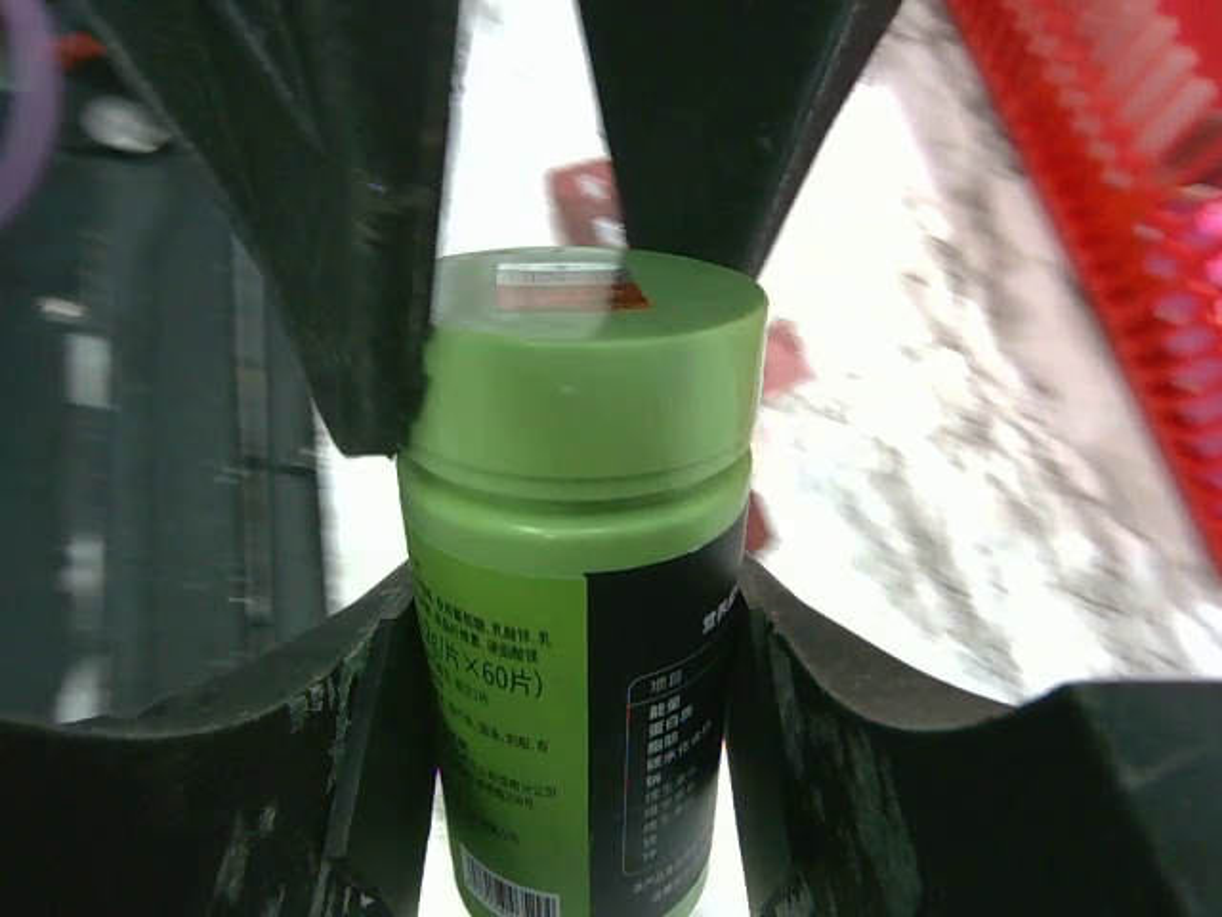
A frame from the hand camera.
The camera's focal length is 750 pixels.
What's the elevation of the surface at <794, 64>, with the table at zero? 24.1 centimetres
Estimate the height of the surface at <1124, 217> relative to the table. 5.1 centimetres
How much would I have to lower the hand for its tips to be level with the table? 16.8 centimetres
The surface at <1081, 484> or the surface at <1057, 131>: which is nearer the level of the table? the surface at <1081, 484>
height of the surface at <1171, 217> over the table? 7.2 centimetres
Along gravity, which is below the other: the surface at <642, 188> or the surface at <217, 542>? the surface at <217, 542>
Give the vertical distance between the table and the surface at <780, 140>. 23.4 centimetres
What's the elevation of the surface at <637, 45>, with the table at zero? 22.9 centimetres
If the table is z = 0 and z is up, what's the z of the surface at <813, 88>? 24.0 centimetres
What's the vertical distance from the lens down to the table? 31.6 centimetres
